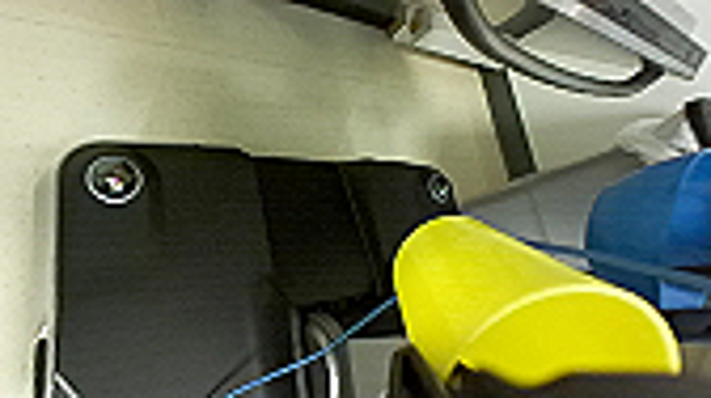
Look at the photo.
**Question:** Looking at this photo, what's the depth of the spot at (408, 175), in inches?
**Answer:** 28.3

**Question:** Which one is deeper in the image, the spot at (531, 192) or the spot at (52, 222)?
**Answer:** spot at (531, 192)

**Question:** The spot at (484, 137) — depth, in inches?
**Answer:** 54.0

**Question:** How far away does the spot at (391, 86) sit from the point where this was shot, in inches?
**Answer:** 46.0

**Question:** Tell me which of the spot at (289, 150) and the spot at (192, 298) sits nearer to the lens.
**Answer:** spot at (192, 298)

